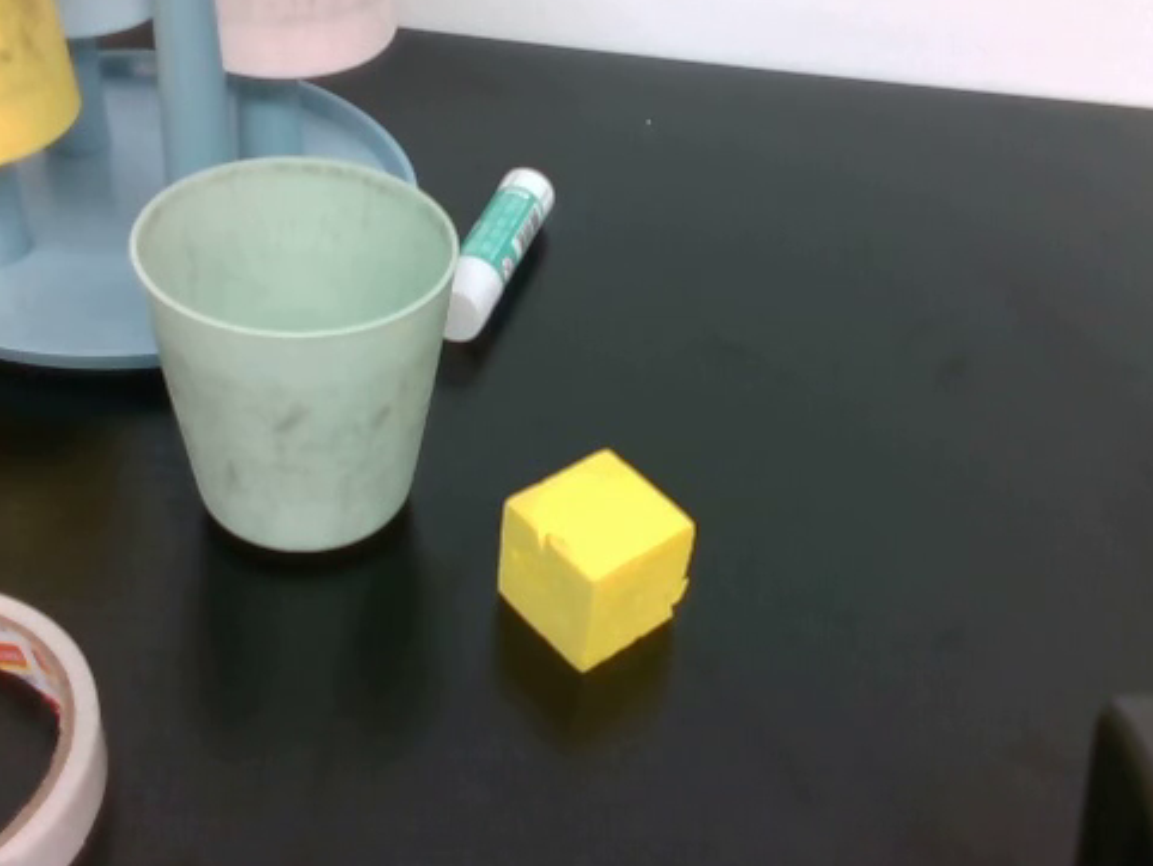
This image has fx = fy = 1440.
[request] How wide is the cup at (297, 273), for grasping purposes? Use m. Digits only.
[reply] 0.073
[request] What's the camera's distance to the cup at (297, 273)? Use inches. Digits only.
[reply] 16.4
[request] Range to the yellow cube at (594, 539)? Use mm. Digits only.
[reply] 376
